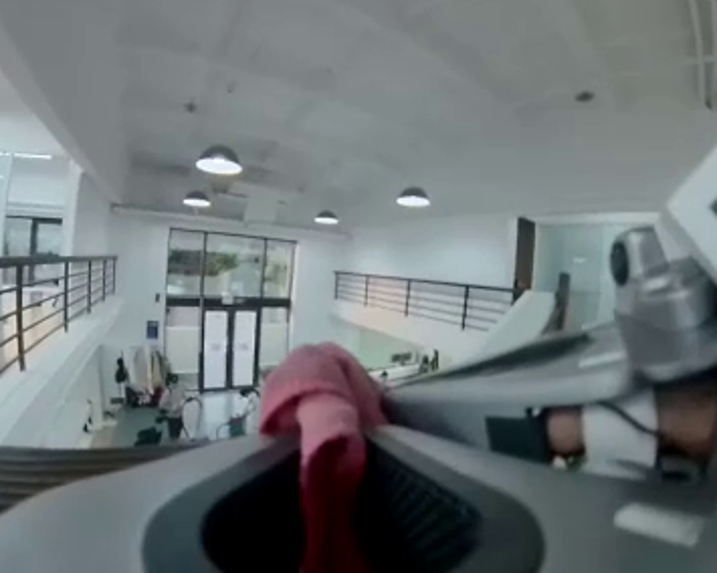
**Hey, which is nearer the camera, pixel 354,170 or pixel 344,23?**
pixel 344,23

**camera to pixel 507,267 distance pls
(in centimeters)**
504 cm

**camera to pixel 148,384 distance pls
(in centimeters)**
591 cm

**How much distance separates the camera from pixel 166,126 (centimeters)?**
421 cm

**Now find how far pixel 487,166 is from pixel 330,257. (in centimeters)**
524 cm

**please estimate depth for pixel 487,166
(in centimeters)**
485 cm

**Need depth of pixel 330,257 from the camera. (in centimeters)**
893 cm

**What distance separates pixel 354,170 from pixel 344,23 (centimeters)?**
375 cm

